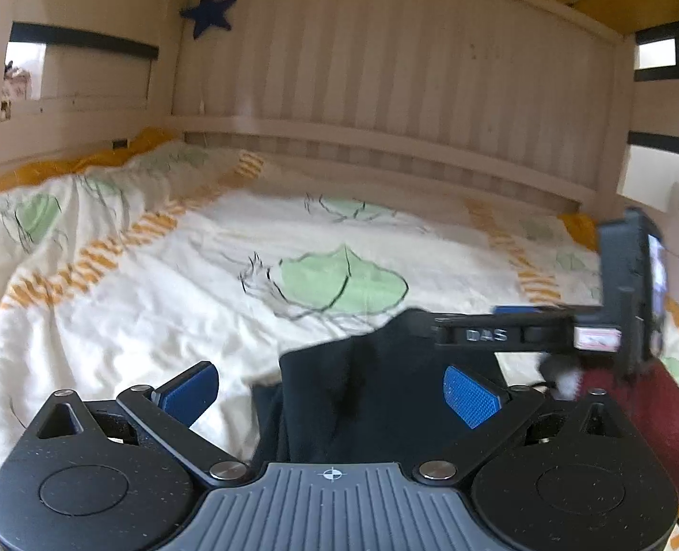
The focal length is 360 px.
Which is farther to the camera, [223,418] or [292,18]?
[292,18]

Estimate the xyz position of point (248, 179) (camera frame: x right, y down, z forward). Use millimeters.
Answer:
(-307, -328, 1148)

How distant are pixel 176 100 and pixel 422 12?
3.462 feet

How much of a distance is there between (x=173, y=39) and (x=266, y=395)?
57.63 inches

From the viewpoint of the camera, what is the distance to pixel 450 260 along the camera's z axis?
28.76 inches

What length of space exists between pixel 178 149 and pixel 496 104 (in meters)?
1.200

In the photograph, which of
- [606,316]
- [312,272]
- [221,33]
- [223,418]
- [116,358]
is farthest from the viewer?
[221,33]

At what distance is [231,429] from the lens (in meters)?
0.254

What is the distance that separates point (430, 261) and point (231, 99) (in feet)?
3.434

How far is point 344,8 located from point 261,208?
89.9 cm

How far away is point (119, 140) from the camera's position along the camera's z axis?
999 millimetres

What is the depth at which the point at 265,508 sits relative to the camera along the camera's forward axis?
0.163 feet

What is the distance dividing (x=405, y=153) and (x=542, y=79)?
67.3 cm

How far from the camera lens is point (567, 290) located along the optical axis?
657 millimetres

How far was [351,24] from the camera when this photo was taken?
1095 mm

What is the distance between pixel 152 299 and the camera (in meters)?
0.427

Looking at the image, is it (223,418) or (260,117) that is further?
(260,117)

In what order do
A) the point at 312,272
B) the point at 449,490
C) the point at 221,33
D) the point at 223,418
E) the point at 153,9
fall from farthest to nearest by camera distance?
the point at 221,33 → the point at 153,9 → the point at 312,272 → the point at 223,418 → the point at 449,490

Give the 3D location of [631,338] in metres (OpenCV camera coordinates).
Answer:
(0.135, 0.028, 0.120)

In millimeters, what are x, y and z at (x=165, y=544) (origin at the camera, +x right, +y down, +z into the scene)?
(-26, 41, 37)

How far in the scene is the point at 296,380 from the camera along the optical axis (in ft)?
0.838

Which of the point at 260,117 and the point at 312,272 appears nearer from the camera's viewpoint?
the point at 312,272

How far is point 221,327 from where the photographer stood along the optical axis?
1.297 feet
